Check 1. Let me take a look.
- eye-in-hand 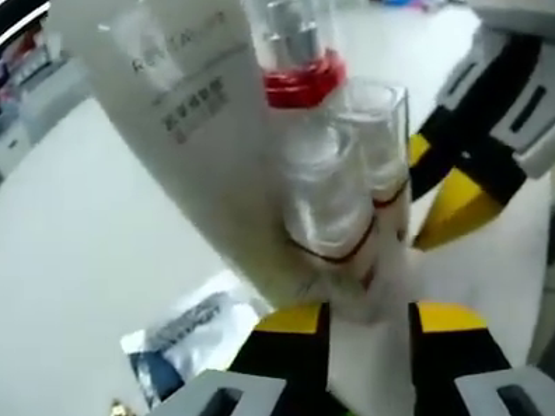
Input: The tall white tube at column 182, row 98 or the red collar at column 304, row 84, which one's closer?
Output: the tall white tube
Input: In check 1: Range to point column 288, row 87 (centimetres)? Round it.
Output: around 10 centimetres
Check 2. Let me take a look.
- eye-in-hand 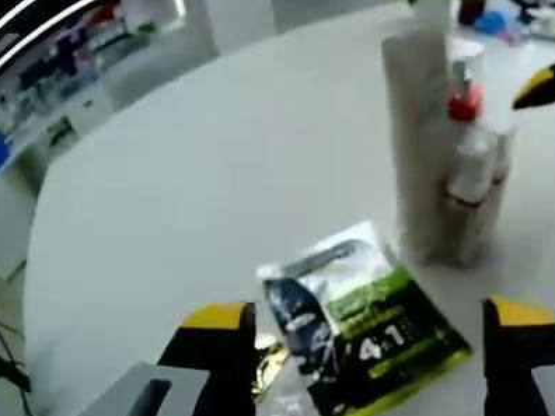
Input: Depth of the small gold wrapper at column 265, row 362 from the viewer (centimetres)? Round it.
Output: around 21 centimetres
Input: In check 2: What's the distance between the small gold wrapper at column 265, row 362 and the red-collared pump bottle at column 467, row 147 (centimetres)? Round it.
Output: around 21 centimetres
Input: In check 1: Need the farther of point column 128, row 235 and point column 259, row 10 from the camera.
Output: point column 128, row 235
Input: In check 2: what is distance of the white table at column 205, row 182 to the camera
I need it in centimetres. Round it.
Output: around 41 centimetres
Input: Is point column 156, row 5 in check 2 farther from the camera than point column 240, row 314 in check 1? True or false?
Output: true
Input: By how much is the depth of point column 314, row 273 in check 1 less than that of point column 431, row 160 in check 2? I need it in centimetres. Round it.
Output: 2 centimetres
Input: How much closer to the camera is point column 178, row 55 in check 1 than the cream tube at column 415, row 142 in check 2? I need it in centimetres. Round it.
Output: 8 centimetres
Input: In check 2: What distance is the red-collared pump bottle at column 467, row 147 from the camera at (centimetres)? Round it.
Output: around 14 centimetres
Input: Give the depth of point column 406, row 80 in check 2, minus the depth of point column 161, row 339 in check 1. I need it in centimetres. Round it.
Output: -7 centimetres
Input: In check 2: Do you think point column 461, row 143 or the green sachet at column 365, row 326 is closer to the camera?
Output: point column 461, row 143
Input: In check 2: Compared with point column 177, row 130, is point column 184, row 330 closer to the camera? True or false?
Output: true
